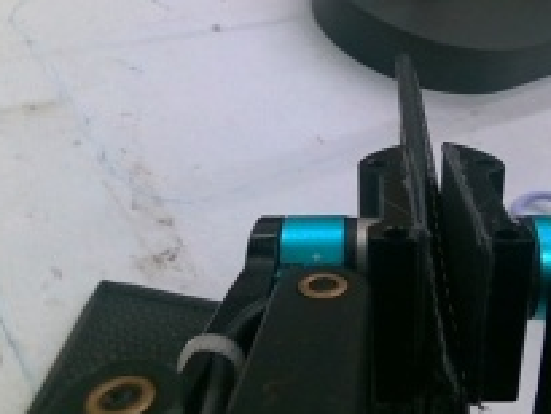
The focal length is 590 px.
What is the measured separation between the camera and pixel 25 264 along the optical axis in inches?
8.50

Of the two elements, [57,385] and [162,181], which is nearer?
[57,385]

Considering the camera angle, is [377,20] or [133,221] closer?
[133,221]

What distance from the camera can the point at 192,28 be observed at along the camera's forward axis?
1.076 feet

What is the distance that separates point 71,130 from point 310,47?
138mm

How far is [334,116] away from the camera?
0.291 m

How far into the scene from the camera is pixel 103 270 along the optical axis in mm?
218

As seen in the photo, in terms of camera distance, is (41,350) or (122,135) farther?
(122,135)

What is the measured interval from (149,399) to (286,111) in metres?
0.238

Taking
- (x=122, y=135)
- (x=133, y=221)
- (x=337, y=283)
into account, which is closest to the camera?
(x=337, y=283)

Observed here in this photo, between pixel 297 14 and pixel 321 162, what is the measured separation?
130 millimetres

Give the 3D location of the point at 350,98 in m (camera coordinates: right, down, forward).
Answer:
(0.040, -0.057, 0.303)

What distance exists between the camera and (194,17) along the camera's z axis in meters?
0.337

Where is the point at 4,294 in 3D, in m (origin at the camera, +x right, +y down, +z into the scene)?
(-0.087, 0.028, 0.208)

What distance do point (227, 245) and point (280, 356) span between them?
0.168 meters

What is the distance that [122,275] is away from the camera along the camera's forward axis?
0.216 meters

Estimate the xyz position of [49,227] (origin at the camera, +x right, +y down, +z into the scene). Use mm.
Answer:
(-80, 7, 228)

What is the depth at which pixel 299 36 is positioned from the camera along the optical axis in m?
0.337

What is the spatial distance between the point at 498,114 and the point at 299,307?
276 millimetres

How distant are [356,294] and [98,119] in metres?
0.222

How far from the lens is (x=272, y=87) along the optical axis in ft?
0.987

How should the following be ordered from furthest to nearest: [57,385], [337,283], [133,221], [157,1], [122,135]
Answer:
[157,1] → [122,135] → [133,221] → [57,385] → [337,283]

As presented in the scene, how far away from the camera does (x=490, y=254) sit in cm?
7.8
